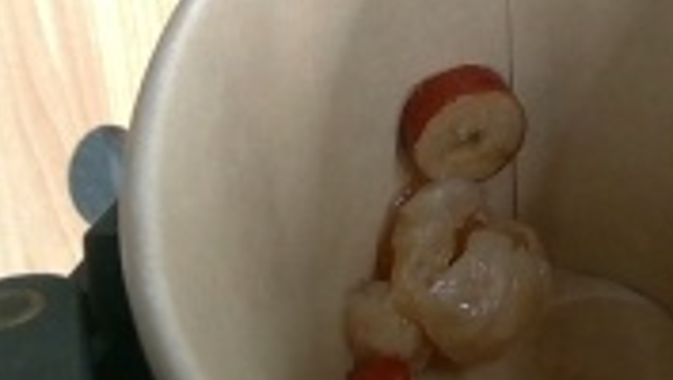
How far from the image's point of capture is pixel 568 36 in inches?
4.88

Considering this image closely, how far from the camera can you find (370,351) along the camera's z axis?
5.41 inches

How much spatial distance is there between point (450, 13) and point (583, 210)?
56 millimetres

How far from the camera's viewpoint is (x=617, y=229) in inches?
5.98

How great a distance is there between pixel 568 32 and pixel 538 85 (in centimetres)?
1.3

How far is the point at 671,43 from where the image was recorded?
0.12m

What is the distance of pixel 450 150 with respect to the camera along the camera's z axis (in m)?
0.14

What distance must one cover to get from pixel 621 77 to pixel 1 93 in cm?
30.4

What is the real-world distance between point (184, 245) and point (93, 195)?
34.4cm

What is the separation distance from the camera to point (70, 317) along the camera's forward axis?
73 mm

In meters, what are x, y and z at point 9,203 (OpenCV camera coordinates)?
(-0.134, 0.004, 0.373)

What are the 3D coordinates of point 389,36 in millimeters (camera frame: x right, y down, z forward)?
(8, -21, 114)

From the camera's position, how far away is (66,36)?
39.4 centimetres

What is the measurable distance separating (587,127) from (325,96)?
0.06 meters

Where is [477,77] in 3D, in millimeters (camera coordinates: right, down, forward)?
(22, -18, 128)

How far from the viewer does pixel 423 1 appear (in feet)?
0.37

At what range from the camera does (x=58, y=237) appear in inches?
15.48
